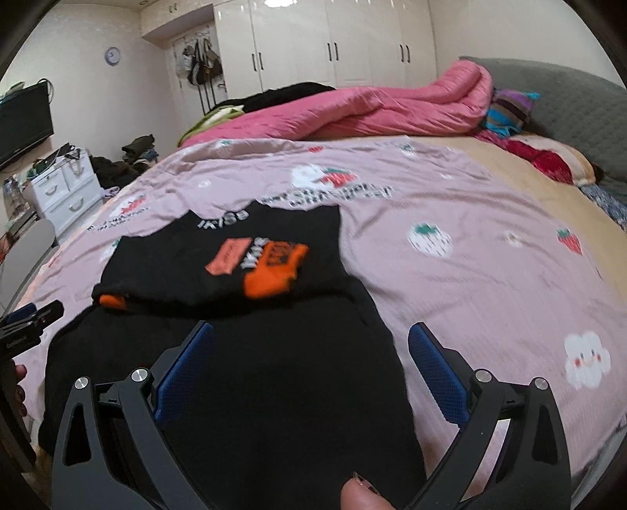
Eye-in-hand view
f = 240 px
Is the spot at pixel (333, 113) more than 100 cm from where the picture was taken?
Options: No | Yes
No
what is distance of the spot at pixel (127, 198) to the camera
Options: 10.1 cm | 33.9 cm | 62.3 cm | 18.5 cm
62.3 cm
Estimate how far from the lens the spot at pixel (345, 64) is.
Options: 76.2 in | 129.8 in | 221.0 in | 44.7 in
76.2 in
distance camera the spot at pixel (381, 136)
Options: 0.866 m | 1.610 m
0.866 m
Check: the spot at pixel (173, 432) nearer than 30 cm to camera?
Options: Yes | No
Yes
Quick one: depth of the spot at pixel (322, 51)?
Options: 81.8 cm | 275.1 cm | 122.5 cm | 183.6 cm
183.6 cm
